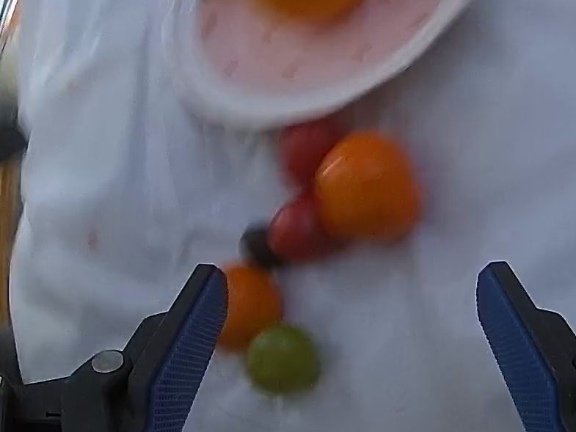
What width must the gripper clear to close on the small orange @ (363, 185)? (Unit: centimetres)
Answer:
3.8 centimetres
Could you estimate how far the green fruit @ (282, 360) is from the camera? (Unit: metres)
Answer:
0.165 metres
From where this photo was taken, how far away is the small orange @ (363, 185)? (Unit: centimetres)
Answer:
16.3 centimetres
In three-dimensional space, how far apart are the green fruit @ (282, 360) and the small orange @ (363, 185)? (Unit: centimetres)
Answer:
7.7 centimetres
